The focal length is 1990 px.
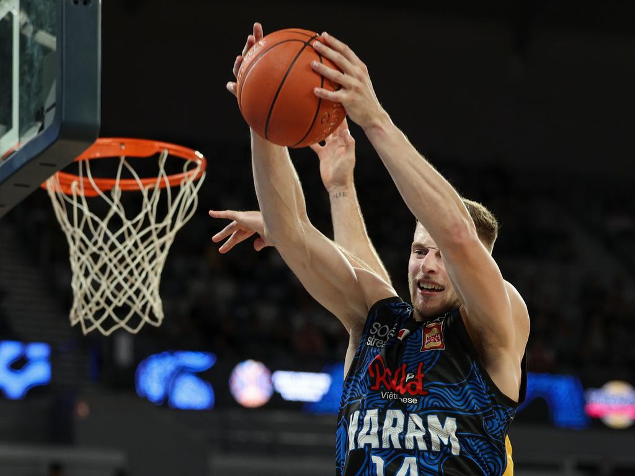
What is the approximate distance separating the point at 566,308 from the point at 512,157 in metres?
7.67

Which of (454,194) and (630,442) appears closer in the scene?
(454,194)

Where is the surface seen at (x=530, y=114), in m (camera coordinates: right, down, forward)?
(4.25, -2.45, 39.56)

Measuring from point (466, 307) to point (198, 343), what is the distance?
1814 centimetres

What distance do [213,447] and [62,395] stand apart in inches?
75.4

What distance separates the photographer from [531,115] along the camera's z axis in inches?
1558

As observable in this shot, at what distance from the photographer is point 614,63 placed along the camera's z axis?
3956 centimetres

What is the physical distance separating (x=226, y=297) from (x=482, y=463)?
71.4 ft

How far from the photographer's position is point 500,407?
6.42 m

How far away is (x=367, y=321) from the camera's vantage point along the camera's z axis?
714 centimetres

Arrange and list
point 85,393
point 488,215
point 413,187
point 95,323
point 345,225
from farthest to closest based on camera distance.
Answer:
point 85,393
point 95,323
point 345,225
point 488,215
point 413,187

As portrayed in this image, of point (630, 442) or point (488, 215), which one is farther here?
point (630, 442)

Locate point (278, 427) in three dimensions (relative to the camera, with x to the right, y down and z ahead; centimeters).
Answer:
(-46, 223, 2328)

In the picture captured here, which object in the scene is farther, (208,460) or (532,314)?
(532,314)

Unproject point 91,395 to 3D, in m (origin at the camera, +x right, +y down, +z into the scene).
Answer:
(-2.50, 1.74, 21.92)

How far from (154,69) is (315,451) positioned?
14.7 metres

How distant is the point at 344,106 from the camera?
19.5 feet

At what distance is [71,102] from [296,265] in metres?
1.41

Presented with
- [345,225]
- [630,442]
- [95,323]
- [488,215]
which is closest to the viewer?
[488,215]

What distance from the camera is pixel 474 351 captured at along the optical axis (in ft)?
21.4

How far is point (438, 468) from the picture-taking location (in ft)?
20.5

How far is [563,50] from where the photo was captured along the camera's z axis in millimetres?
39219

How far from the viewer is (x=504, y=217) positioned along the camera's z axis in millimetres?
35500
